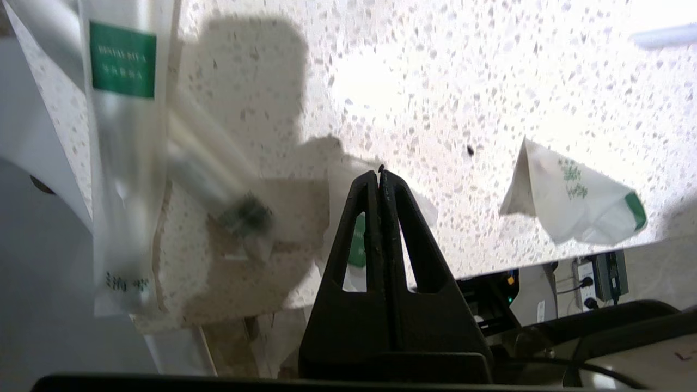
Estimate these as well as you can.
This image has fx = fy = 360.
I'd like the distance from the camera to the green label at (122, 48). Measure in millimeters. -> 153 mm
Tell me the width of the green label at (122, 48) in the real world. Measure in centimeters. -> 2.6 cm
